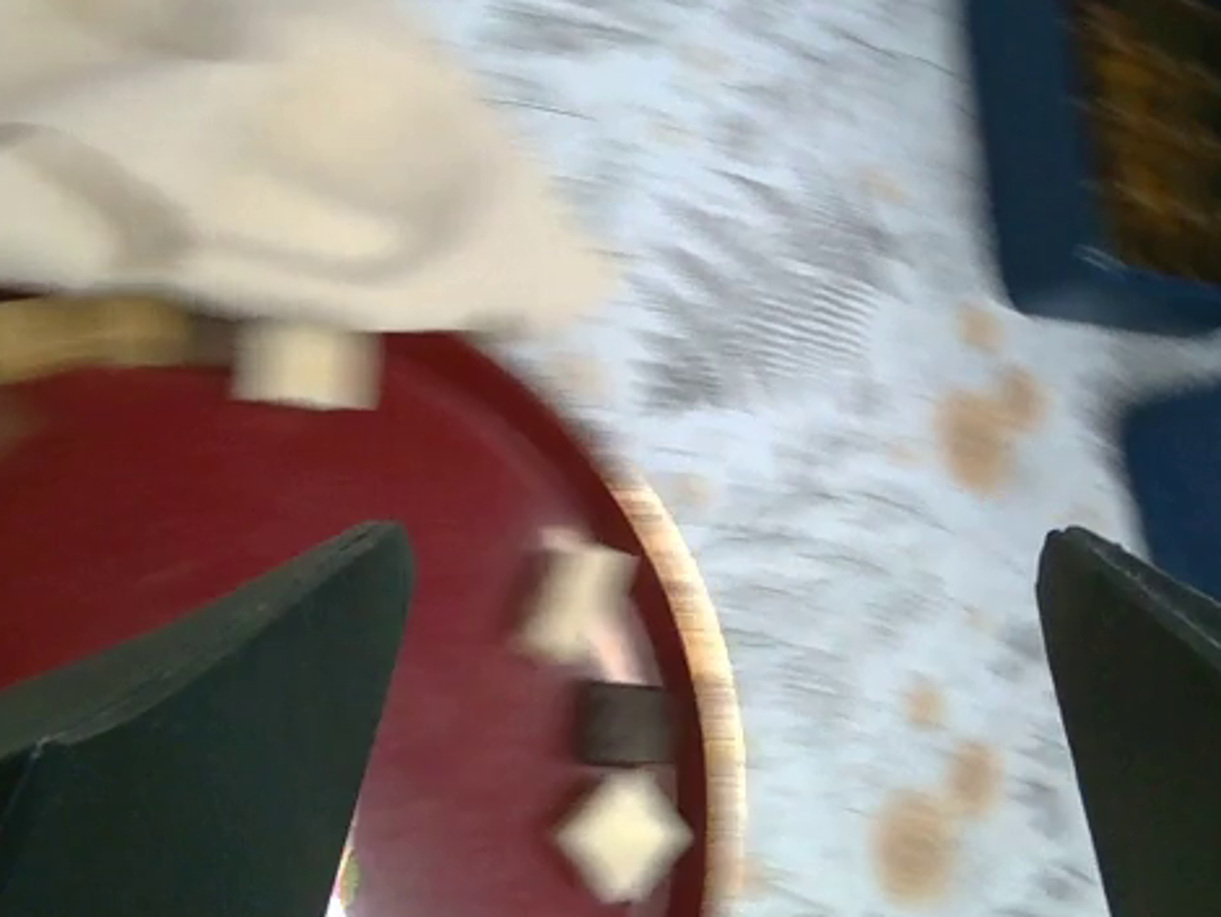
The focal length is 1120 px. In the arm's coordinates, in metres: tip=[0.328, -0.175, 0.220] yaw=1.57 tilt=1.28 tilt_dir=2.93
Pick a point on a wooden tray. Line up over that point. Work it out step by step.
Wooden tray: pixel (172, 487)
Spot straight below the gripper: (309, 671)
Error right in the picture ≈ -0.043 m
Error up in the picture ≈ 0.045 m
Picture right, in the arm's axes = (cos(yaw), sin(yaw)) = (cos(1.57), sin(1.57)) = (0.001, 1.000)
Picture up, in the arm's axes = (-sin(yaw), cos(yaw)) = (-1.000, 0.001)
Move = error right × picture right + error up × picture up = -0.043 × (0.001, 1.000) + 0.045 × (-1.000, 0.001) = (-0.045, -0.043) m
New position = tip + move = (0.328, -0.175) + (-0.045, -0.043) = (0.283, -0.218) m
Distance to move = √((-0.045)² + (-0.043)²) = 0.062 m
Lined up already (within 0.02 m)? 0.062 ≥ 0.02, so no
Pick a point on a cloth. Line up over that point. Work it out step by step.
Cloth: pixel (27, 66)
Spot straight below the gripper: (309, 671)
Error right in the picture ≈ -0.095 m
Error up in the picture ≈ 0.130 m
Picture right, in the arm's axes = (cos(yaw), sin(yaw)) = (cos(1.57), sin(1.57)) = (0.001, 1.000)
Picture up, in the arm's axes = (-sin(yaw), cos(yaw)) = (-1.000, 0.001)
Move = error right × picture right + error up × picture up = -0.095 × (0.001, 1.000) + 0.130 × (-1.000, 0.001) = (-0.130, -0.095) m
New position = tip + move = (0.328, -0.175) + (-0.130, -0.095) = (0.198, -0.270) m
Distance to move = √((-0.130)² + (-0.095)²) = 0.161 m
Lined up already (within 0.02 m)? 0.161 ≥ 0.02, so no
